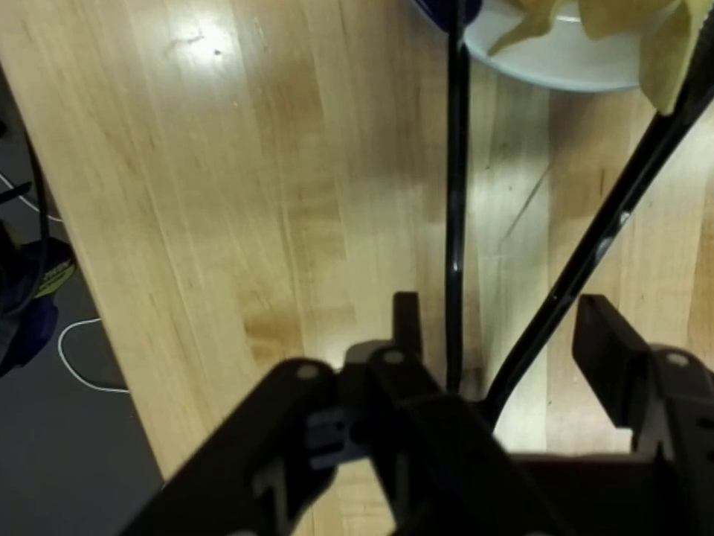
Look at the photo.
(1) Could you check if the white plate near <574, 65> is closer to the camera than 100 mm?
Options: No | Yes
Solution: No
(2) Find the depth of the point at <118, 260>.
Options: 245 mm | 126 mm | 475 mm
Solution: 245 mm
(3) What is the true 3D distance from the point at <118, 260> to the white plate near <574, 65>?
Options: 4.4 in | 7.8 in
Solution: 7.8 in
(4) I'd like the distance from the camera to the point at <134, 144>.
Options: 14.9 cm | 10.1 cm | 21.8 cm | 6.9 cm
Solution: 21.8 cm
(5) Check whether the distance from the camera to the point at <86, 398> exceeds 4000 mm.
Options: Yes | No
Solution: No
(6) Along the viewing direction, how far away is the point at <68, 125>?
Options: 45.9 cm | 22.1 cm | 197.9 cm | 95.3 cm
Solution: 22.1 cm
